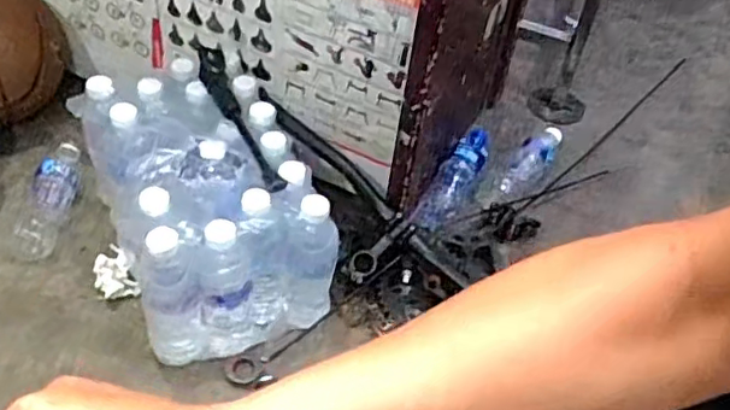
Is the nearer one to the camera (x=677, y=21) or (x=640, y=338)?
(x=640, y=338)

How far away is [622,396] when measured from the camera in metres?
0.31

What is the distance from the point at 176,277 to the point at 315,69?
1.186 feet

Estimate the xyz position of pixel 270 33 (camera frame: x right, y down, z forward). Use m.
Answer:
(-0.131, -0.239, 0.994)

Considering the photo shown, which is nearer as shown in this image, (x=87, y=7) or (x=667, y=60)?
(x=87, y=7)

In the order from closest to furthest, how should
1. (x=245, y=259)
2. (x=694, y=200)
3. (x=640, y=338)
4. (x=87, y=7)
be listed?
1. (x=640, y=338)
2. (x=245, y=259)
3. (x=87, y=7)
4. (x=694, y=200)

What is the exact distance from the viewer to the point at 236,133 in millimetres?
926

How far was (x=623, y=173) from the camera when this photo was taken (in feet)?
4.04

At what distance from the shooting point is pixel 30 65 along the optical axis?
1.06 metres

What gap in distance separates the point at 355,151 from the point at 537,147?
32.9 centimetres

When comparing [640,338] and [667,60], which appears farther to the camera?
[667,60]

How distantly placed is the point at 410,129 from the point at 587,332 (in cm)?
62.3

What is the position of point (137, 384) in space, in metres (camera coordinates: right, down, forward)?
(-0.285, 0.225, 0.898)

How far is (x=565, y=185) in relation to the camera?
1.19 metres

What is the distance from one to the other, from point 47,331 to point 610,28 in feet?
3.87

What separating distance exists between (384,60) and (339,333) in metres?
0.37

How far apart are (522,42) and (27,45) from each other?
32.97 inches

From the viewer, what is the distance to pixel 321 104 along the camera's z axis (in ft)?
3.38

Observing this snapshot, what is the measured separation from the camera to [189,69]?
1006 millimetres

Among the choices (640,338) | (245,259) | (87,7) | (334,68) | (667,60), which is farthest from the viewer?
(667,60)

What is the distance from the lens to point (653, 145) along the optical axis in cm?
129.4

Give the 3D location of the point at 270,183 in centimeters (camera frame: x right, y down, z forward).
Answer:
(-11.1, -2.5, 84.0)

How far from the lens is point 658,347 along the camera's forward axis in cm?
30.8
